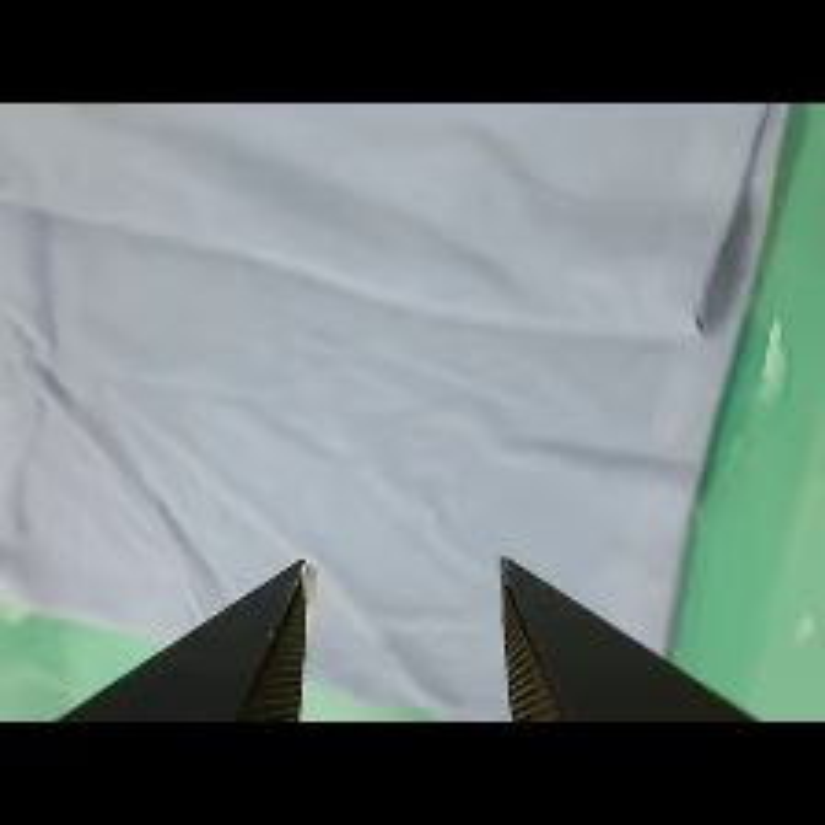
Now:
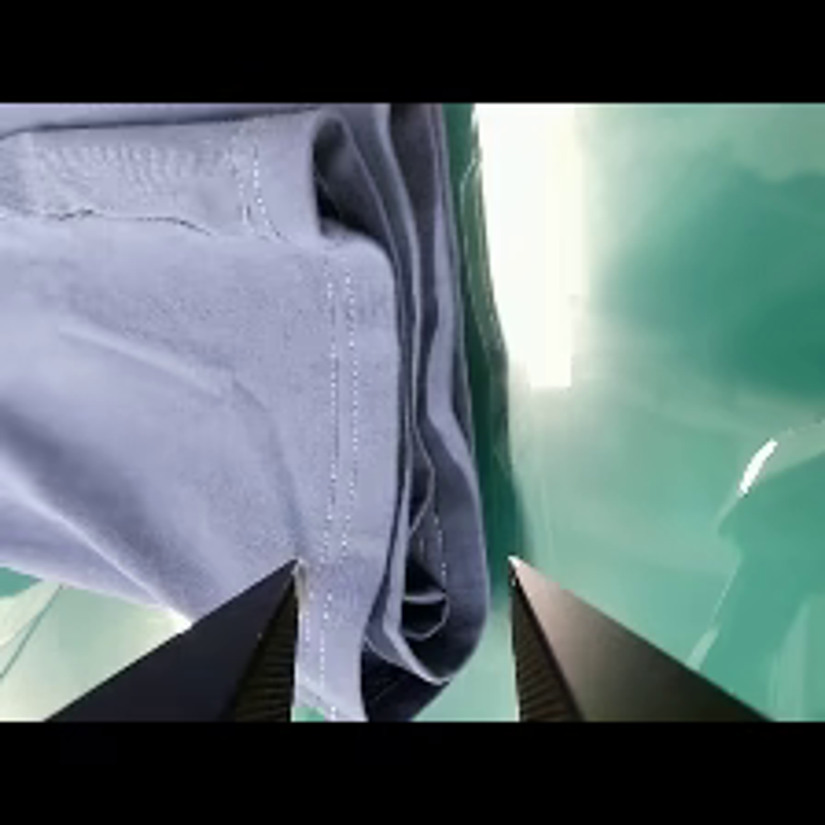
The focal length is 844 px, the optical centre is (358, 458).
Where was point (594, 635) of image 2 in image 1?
on the gripper
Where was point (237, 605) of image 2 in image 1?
on the gripper
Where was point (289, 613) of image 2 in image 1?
on the gripper
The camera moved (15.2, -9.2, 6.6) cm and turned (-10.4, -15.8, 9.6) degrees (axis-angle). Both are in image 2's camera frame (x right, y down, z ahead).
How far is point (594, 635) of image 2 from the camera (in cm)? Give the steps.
Match in image 1: it moves with the camera, so can't triangulate
Estimated depth: about 12.7 cm
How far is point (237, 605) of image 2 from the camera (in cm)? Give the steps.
Match in image 1: it moves with the camera, so can't triangulate
Estimated depth: about 14.3 cm
